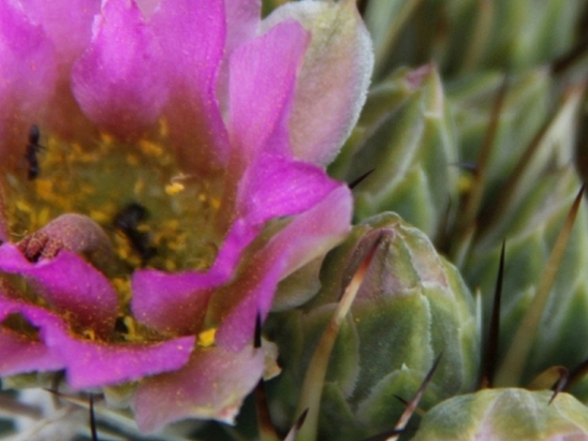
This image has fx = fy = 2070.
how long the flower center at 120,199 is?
0.020 m.
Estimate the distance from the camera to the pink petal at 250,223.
0.162 m.
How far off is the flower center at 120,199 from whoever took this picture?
0.185 m.
